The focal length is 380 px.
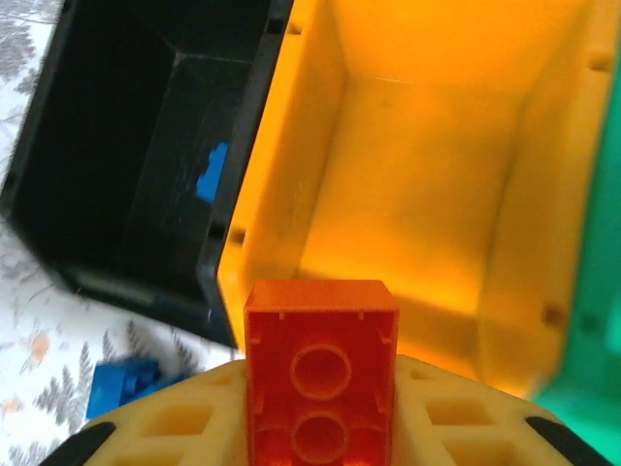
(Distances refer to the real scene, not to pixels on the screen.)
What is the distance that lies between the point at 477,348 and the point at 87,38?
0.814ft

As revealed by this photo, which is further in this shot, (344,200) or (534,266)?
(344,200)

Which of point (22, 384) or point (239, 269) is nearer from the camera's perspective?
point (239, 269)

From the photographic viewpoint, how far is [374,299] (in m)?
0.075

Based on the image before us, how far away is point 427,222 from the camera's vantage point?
0.676 feet

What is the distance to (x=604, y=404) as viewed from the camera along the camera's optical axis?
11.8 cm

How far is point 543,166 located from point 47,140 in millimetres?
224

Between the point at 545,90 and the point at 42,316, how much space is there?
0.324m

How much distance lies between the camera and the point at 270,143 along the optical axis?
14.9 cm

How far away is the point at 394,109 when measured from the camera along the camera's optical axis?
0.218m

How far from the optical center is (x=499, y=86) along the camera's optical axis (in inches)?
7.73

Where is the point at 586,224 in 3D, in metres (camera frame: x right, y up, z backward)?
(0.089, 0.003, -0.123)

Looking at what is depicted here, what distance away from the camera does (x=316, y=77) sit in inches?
6.76

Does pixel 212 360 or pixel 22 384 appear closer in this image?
pixel 212 360

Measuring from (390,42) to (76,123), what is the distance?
166 mm

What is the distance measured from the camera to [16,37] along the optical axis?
29.6 cm

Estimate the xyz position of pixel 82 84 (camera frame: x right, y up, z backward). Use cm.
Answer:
(-12.0, 7.7, -19.5)
